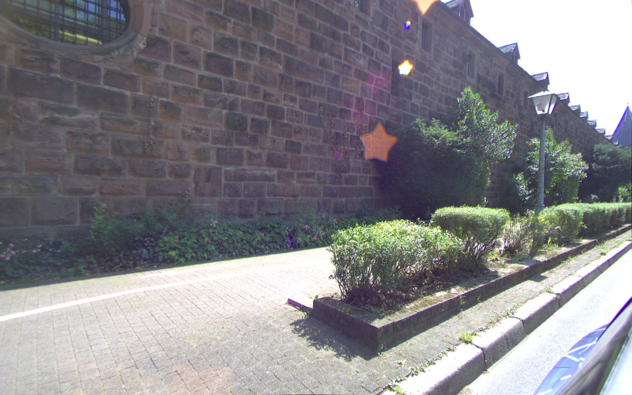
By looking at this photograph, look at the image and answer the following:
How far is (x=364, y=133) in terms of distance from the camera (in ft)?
35.6

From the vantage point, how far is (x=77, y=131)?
5746 millimetres

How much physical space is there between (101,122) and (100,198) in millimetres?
1345

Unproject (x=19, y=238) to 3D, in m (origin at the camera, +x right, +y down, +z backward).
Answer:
(-4.38, 0.64, -4.90)

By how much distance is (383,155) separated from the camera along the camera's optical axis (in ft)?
37.1

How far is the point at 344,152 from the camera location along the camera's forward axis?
1023 centimetres

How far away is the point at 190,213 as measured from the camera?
7046 mm

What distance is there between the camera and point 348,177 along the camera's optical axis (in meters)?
10.4

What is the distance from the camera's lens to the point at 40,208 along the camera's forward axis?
544 cm

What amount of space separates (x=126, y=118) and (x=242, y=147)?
2.50 m

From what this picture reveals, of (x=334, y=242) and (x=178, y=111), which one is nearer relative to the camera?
(x=178, y=111)

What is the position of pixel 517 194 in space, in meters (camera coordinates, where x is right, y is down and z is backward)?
(10.47, 0.01, -16.64)

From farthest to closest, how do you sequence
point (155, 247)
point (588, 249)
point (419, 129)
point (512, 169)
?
point (512, 169) > point (419, 129) > point (588, 249) > point (155, 247)

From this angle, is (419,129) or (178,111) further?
(419,129)

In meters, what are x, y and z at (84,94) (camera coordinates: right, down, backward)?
(-4.03, -1.69, -5.78)

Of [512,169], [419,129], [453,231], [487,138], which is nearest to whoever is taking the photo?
[453,231]

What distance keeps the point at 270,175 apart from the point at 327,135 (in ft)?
7.67

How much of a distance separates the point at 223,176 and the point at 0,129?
381 centimetres

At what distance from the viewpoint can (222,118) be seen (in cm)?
753

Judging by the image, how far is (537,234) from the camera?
6.35 m

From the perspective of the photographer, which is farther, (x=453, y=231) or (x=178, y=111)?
(x=178, y=111)

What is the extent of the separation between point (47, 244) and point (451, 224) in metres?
6.58

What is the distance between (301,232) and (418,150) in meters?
5.76
